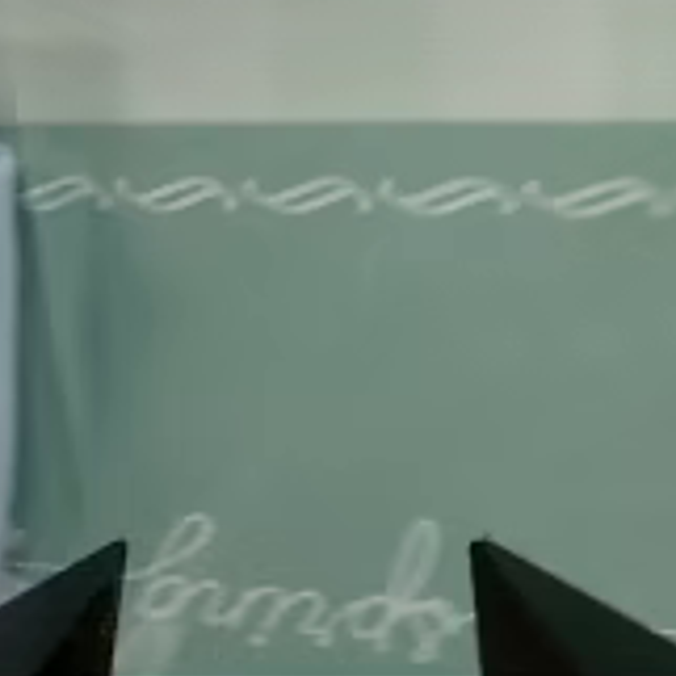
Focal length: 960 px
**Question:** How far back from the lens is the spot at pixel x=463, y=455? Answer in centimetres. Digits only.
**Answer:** 25.4

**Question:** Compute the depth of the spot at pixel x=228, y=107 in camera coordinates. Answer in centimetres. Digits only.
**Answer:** 25.1

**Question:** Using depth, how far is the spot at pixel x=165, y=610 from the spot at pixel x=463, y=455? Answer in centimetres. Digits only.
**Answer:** 10.4

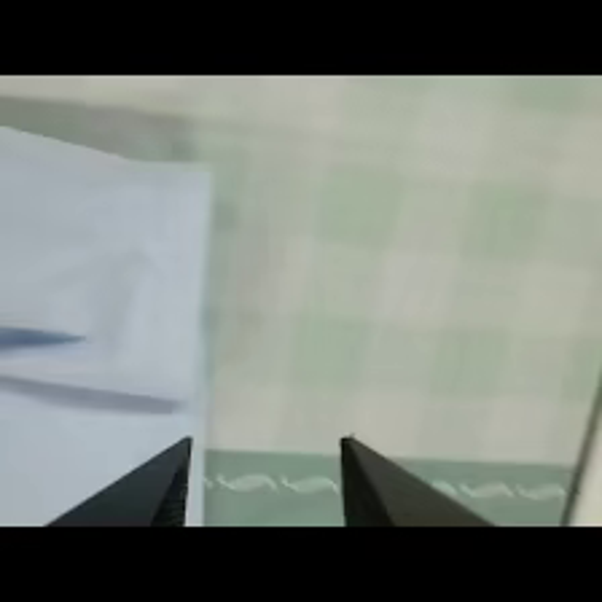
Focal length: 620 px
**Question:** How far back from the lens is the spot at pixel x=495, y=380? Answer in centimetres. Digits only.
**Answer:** 35.6

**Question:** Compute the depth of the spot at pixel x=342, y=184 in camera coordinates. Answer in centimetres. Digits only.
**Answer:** 31.5

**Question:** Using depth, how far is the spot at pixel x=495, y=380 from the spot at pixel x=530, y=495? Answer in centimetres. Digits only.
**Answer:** 8.1

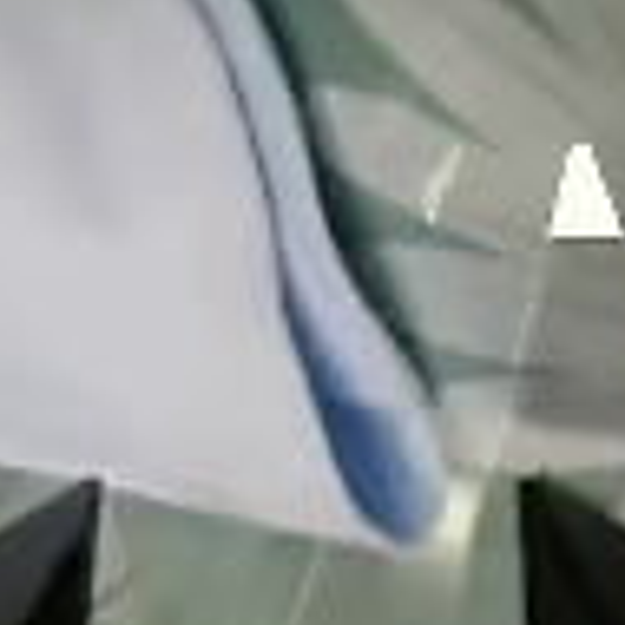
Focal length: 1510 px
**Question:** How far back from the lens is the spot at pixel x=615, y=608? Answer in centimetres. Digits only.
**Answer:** 15.9

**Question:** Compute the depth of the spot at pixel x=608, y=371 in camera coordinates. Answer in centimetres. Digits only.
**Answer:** 15.9

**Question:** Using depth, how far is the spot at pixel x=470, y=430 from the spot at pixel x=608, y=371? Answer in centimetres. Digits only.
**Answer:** 2.5

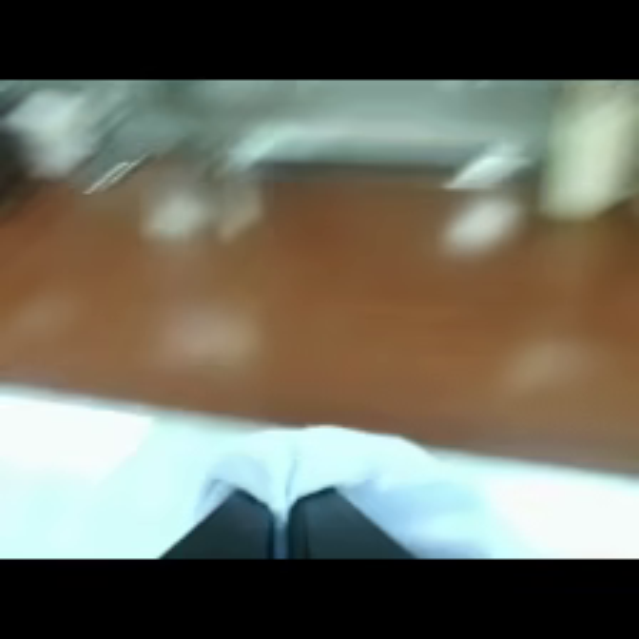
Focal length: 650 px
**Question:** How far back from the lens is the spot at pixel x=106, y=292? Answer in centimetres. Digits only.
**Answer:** 75.1

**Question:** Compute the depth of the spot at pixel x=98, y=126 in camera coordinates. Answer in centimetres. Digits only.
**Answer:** 86.1

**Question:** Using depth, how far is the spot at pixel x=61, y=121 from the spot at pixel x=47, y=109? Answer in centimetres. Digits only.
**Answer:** 2.1

